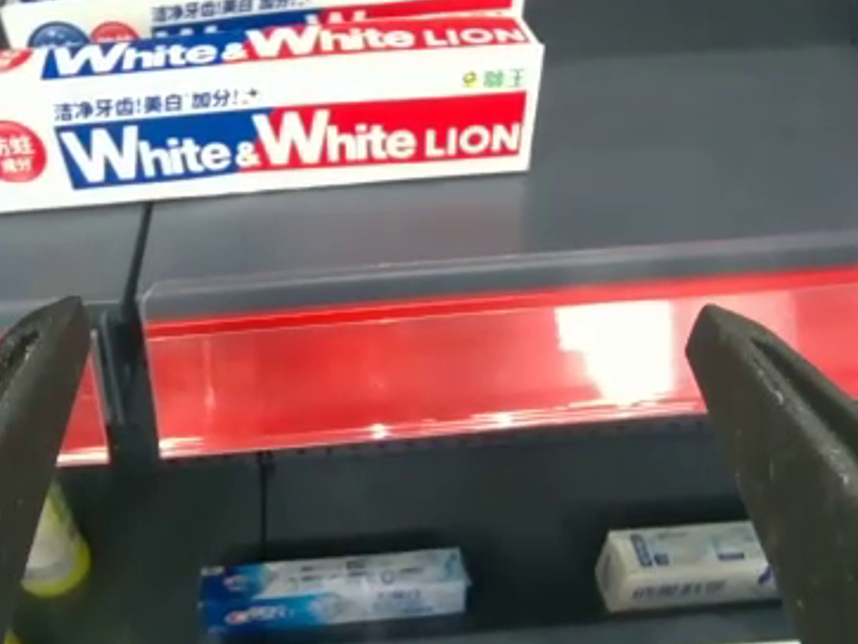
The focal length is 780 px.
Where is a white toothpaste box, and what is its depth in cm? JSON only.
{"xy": [292, 105], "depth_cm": 24.6}
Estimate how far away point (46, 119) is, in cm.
24.2
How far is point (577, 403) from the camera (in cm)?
23.1
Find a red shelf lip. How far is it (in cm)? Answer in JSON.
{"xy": [387, 370], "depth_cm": 22.6}
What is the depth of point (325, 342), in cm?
22.3
